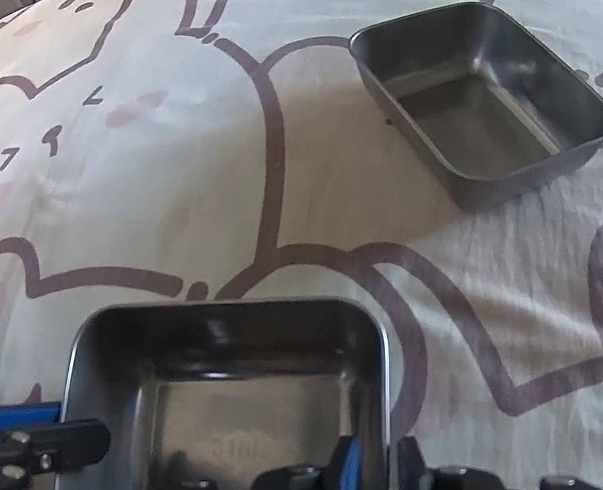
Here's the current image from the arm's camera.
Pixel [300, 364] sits 21.3 centimetres from the camera.
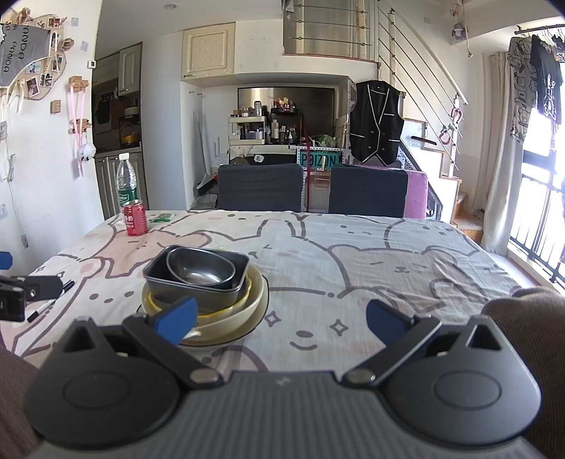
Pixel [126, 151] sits 221.9 centimetres from the camera.
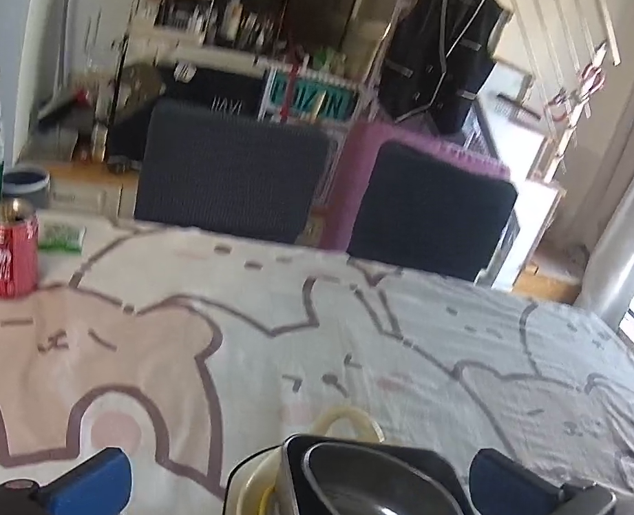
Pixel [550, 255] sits 306.1 centimetres from the camera.
